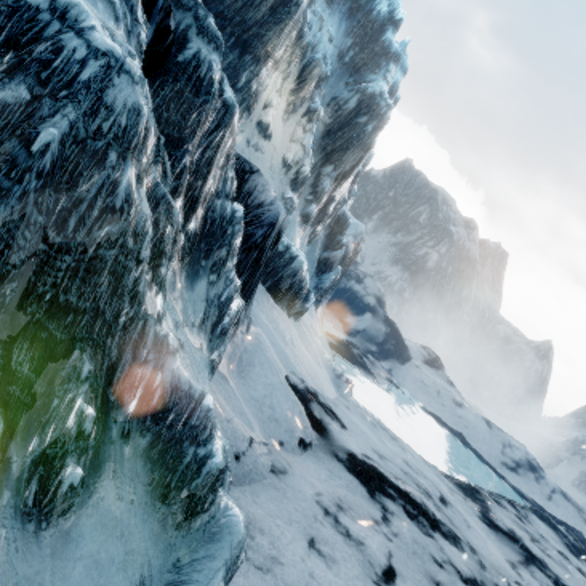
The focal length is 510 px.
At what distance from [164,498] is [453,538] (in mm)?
8797

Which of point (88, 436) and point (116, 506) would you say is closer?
point (88, 436)

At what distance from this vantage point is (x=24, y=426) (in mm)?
2751

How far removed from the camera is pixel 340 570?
6498 millimetres

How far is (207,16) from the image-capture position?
234 inches

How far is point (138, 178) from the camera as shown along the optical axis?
342 centimetres

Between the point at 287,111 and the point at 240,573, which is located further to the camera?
the point at 287,111

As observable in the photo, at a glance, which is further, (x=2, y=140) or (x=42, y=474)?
(x=42, y=474)

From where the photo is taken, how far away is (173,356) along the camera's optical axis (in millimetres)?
4119

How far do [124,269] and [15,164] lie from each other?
910mm

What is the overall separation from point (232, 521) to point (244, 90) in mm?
13694

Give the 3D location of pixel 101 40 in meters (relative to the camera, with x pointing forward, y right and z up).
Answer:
(2.87, -1.05, 1.35)

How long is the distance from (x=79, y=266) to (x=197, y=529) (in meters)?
2.42

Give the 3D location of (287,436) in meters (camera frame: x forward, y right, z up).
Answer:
(9.27, -0.13, -2.68)

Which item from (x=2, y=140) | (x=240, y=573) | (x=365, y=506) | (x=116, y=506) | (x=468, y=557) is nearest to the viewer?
(x=2, y=140)

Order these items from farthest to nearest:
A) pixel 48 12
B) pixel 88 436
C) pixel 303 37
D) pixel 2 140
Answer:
pixel 303 37, pixel 88 436, pixel 48 12, pixel 2 140

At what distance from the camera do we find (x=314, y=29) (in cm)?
1846

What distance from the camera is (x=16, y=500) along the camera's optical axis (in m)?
2.69

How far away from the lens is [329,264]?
22.2 m

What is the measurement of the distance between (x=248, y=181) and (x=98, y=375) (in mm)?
6028

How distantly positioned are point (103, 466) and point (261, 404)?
6.04 metres

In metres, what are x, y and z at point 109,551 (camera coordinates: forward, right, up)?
(3.25, -1.26, -1.78)

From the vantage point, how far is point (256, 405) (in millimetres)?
9092
